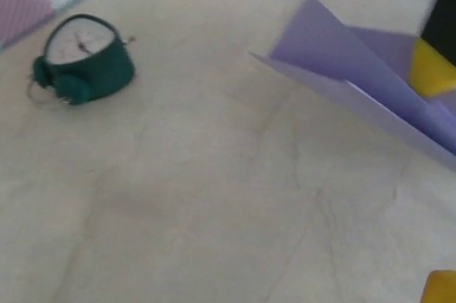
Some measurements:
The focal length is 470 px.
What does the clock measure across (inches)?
3.7 in
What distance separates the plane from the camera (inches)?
11.1 in
